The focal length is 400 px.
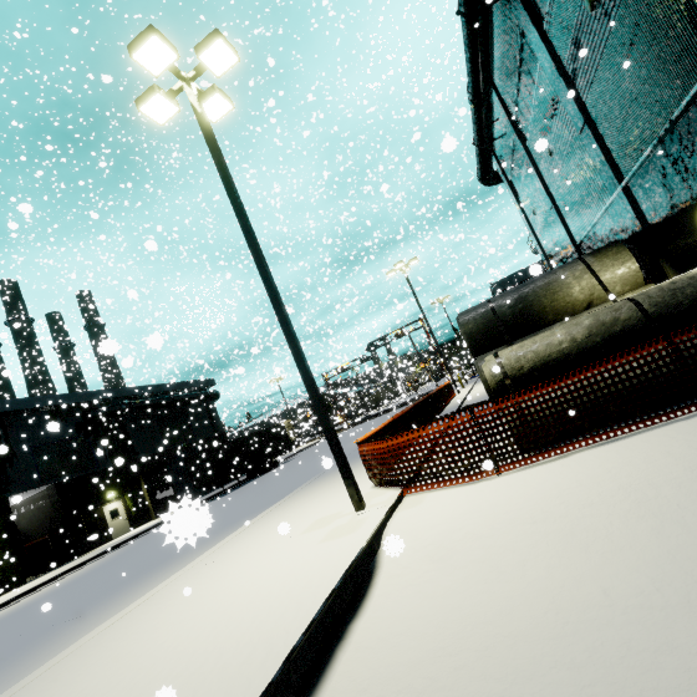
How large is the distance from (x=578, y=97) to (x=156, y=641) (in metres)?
17.4

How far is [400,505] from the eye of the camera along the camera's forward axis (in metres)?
7.18

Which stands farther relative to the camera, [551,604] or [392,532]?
[392,532]

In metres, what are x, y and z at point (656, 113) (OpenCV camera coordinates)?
(7.47, -5.66, 9.73)

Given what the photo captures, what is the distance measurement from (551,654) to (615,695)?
55cm

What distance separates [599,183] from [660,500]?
14.3m

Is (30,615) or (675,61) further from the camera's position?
(30,615)

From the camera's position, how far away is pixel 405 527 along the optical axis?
607 cm

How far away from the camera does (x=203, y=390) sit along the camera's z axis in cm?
4127

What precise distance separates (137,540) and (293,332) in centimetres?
2164

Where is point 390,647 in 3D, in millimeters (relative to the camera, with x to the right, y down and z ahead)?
(406, 2906, 3766)

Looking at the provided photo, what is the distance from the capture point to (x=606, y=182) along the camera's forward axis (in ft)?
44.0

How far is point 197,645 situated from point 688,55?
13.0 meters

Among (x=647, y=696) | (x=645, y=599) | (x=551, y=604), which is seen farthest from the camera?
(x=551, y=604)

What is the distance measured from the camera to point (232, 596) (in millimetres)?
5643

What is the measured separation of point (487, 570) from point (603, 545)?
3.89 feet

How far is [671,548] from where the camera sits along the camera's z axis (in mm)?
3466

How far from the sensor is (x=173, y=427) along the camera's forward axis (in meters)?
36.6

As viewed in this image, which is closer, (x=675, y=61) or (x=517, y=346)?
(x=517, y=346)

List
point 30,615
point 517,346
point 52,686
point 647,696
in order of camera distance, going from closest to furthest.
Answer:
point 647,696 → point 52,686 → point 517,346 → point 30,615

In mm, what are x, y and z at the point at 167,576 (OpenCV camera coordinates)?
(-4633, 5871, 10092)

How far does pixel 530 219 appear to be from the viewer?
90.8 ft

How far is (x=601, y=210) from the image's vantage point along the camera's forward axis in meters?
14.7
